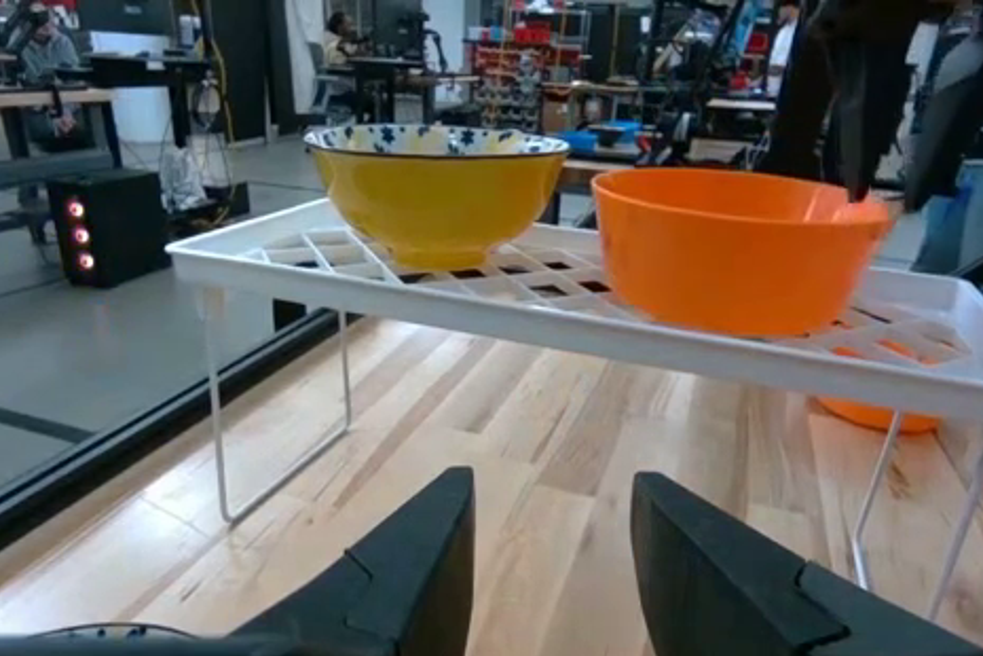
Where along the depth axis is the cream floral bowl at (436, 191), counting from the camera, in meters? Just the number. 0.278
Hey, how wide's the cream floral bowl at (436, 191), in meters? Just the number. 0.098
